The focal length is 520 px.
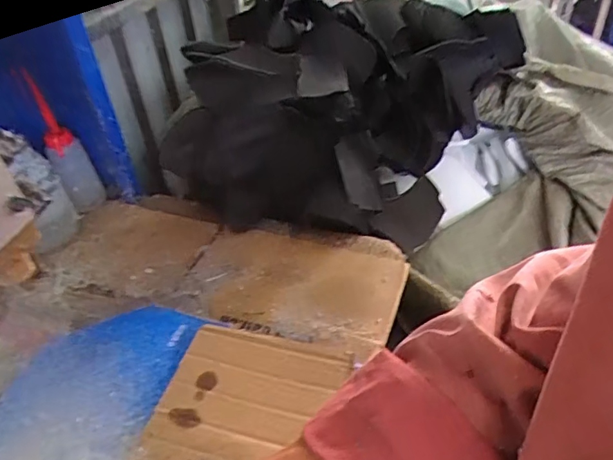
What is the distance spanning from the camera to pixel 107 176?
69.6cm

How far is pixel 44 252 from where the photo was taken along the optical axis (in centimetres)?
62.7

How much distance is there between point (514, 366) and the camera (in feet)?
0.855

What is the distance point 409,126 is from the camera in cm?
78.3

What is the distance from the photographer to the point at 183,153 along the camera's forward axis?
2.274ft

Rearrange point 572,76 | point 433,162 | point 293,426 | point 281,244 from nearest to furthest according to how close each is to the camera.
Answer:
1. point 293,426
2. point 281,244
3. point 433,162
4. point 572,76

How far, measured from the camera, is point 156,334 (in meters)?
0.527

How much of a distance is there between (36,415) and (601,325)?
464 mm

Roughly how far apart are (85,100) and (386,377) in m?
0.517

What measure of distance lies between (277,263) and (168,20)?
507mm

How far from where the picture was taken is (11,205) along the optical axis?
0.264 meters

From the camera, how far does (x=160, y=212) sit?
688 mm

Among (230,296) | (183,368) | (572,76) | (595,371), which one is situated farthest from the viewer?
(572,76)

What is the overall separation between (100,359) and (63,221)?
21.9cm

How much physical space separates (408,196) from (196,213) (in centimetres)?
30.3

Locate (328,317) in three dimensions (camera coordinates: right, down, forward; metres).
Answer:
(0.023, 0.091, 0.537)

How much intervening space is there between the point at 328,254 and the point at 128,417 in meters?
0.276

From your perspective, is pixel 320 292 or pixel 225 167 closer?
pixel 320 292

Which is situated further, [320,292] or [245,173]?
[245,173]

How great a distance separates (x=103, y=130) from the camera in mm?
649

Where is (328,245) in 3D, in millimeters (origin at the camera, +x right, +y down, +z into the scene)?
(27, 19, 623)

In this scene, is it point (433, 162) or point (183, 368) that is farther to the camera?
point (433, 162)

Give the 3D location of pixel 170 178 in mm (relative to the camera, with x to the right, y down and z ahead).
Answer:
(-193, -73, 731)
